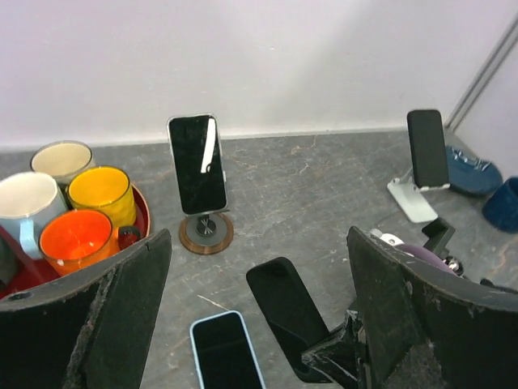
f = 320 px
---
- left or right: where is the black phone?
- Right.
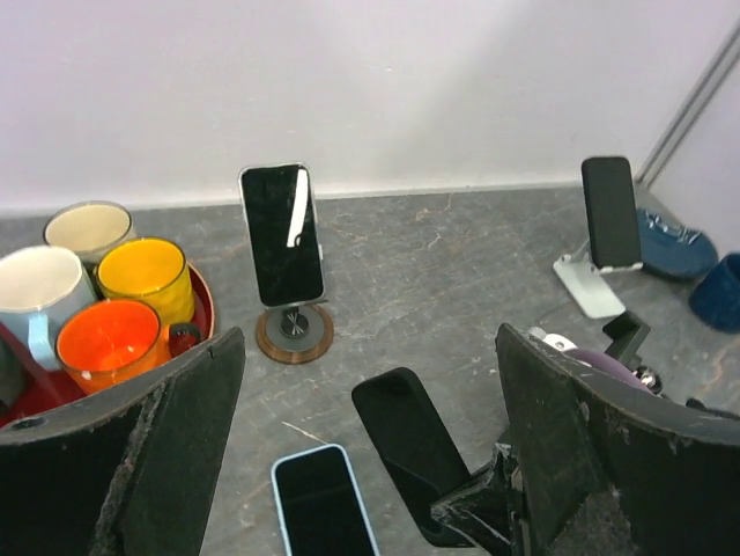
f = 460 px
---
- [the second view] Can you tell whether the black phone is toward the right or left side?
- Right.
